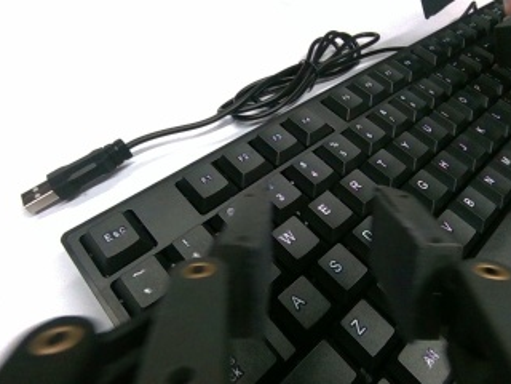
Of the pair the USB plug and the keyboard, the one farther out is the keyboard.
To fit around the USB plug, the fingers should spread 12 mm.
